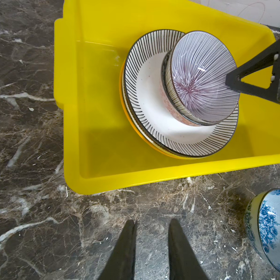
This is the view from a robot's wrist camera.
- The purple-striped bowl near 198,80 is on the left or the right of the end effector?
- My answer: right.
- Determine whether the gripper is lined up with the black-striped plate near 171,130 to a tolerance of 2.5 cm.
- No
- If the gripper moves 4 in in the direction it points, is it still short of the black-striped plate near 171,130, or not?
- Yes
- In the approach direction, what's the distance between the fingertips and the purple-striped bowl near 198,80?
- 19.7 cm.
